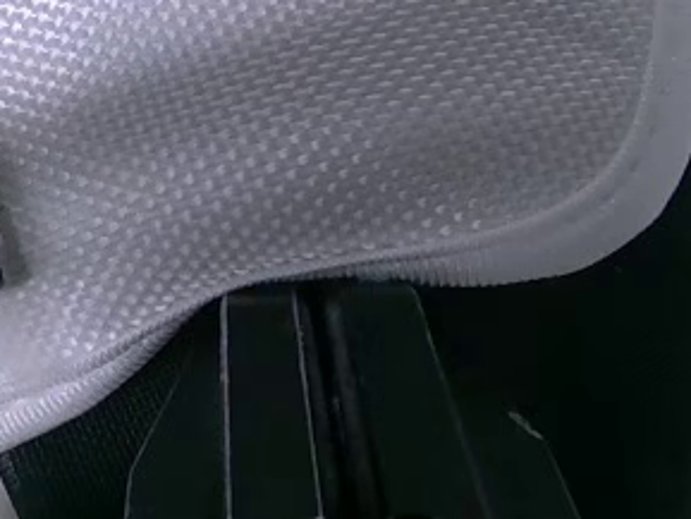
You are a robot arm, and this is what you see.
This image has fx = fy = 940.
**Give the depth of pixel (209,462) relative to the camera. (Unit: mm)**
Roughly 69 mm

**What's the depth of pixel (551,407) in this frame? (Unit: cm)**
Roughly 9.9 cm

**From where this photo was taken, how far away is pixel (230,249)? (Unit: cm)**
Roughly 8.7 cm

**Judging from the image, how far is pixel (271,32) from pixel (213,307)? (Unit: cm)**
Roughly 2.6 cm

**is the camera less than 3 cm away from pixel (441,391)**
No

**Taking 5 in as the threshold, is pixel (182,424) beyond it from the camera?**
No

